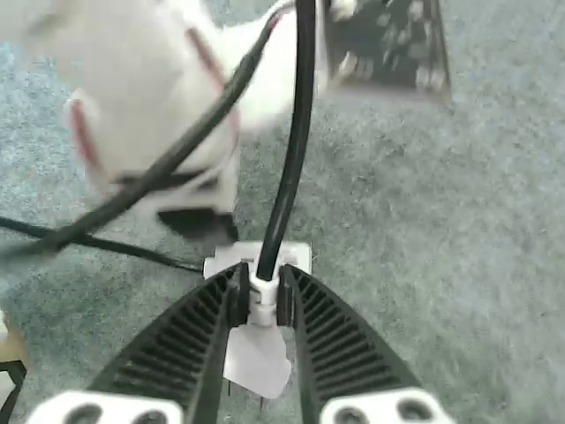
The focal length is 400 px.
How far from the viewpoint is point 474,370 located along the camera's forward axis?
0.719 feet

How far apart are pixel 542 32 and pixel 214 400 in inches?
13.91

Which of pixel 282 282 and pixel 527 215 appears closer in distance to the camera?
pixel 282 282

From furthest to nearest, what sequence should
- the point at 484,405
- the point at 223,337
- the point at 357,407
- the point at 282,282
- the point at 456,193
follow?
the point at 456,193 > the point at 484,405 > the point at 282,282 > the point at 223,337 > the point at 357,407

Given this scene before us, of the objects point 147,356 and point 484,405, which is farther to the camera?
point 484,405

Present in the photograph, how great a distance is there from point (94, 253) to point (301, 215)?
0.118 m

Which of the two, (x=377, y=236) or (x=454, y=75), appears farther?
(x=454, y=75)

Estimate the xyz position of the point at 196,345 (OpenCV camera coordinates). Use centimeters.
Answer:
(-1.9, 3.1, 9.0)

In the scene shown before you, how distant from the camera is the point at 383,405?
0.072m

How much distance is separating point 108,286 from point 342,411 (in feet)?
0.568

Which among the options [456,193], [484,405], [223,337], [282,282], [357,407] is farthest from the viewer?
[456,193]

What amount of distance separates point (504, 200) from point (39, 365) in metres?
0.279

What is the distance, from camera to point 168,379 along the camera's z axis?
0.262 feet

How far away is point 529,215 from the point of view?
25.1 cm

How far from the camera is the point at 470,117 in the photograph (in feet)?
0.896

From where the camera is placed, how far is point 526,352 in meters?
0.224

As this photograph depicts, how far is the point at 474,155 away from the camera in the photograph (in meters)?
0.262

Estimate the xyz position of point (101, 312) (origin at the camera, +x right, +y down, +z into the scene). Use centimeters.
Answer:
(-9.2, 5.5, 21.0)

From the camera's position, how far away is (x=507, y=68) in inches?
11.50

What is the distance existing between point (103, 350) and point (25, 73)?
0.177 metres

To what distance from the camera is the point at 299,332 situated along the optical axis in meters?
0.102

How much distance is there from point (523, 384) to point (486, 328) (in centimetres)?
3.4

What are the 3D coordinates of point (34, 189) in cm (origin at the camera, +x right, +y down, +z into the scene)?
(-13.8, -1.0, 22.8)
